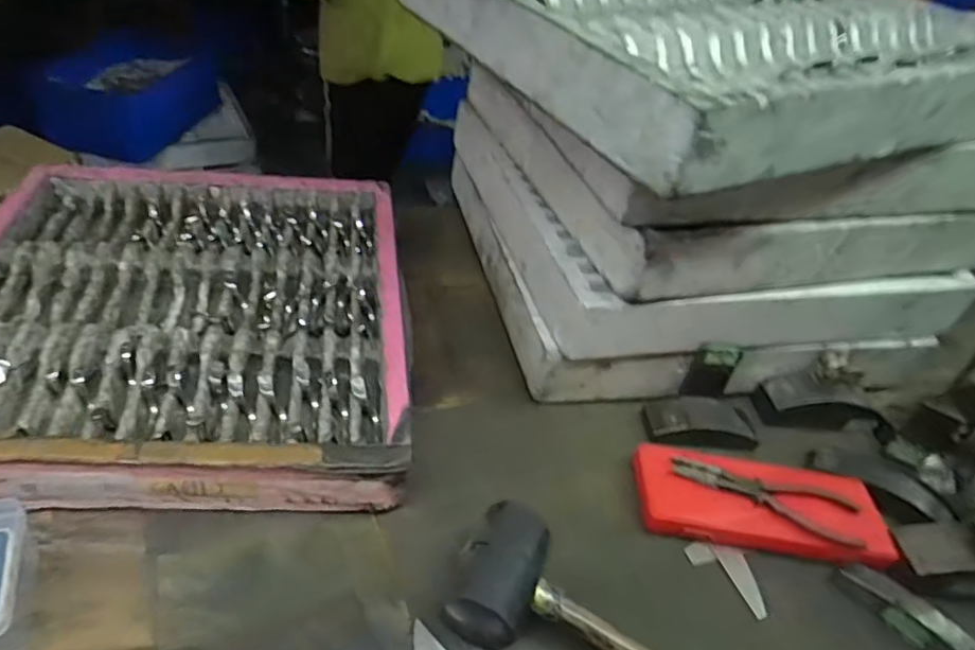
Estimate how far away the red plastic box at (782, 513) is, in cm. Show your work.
Edges: (635, 484), (888, 527)
Actual size ≈ 28.1 cm
Apparent size = √((888 − 635)² + (527 − 484)²) = 257 px
Focal length ≈ 650 px
Depth = focal length × actual size / apparent size = 650 × 28.1 / 257 = 71.1 cm
